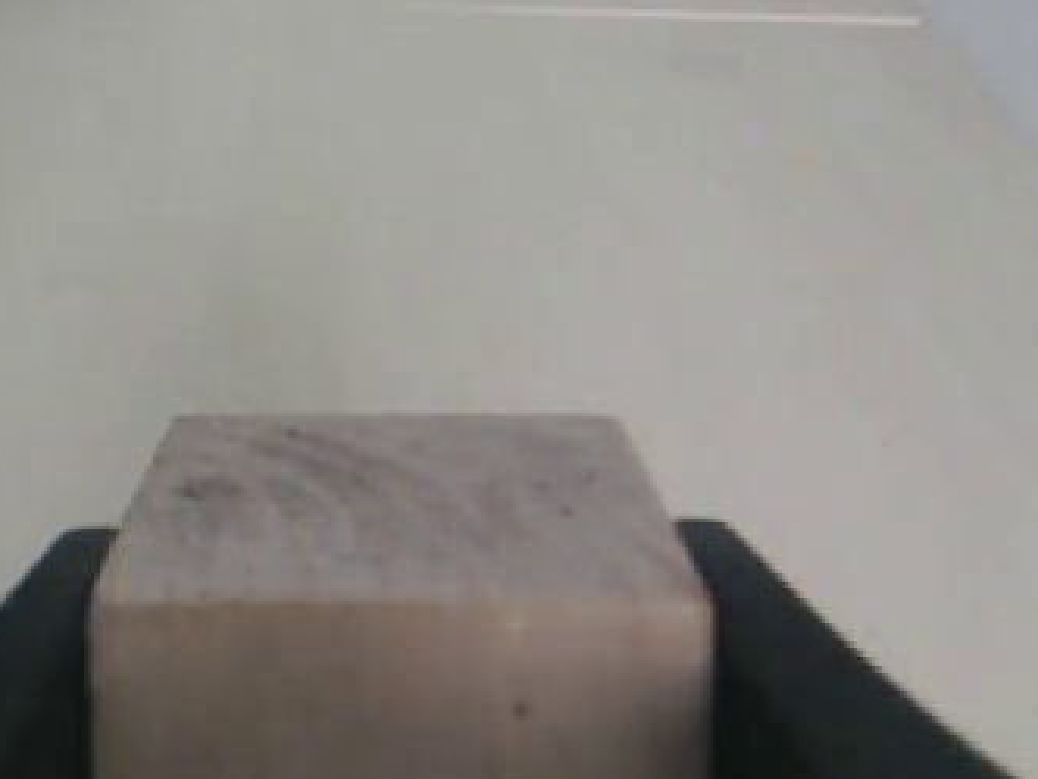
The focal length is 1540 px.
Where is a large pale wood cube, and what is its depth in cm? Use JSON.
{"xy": [404, 649], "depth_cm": 9.8}
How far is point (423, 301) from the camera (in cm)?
60.4
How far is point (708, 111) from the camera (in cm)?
75.4
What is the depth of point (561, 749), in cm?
8.4
